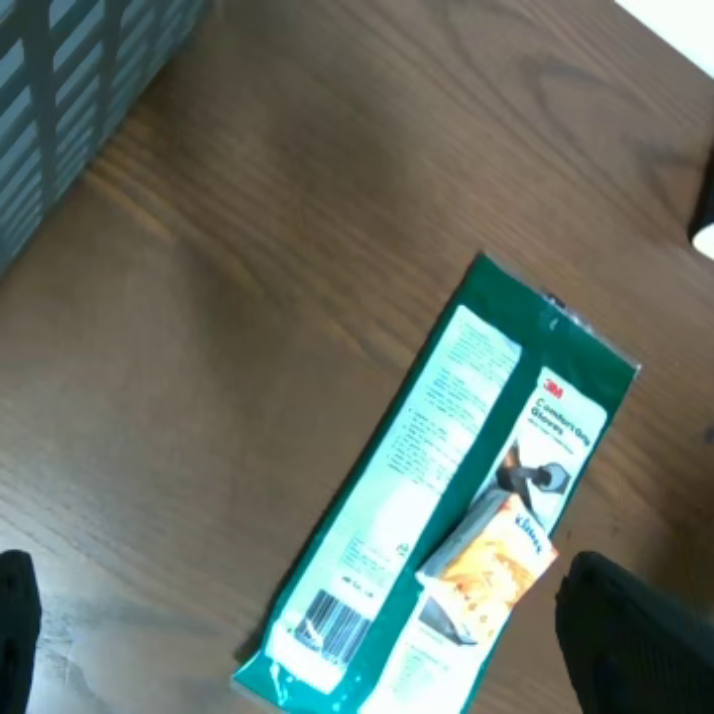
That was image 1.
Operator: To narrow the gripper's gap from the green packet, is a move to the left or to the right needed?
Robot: right
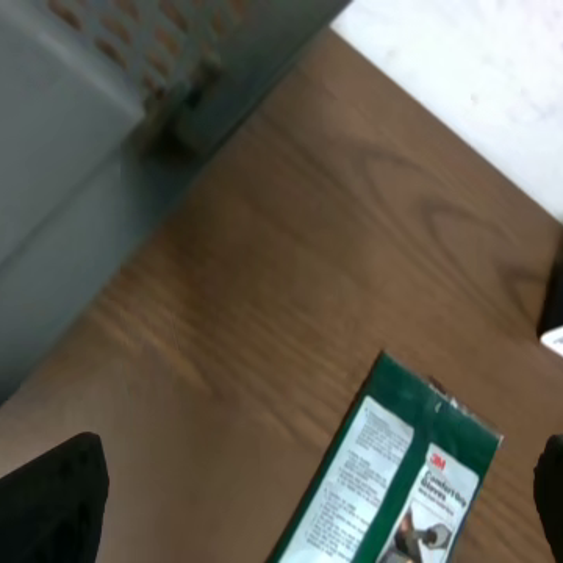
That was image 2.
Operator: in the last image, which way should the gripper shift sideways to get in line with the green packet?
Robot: right
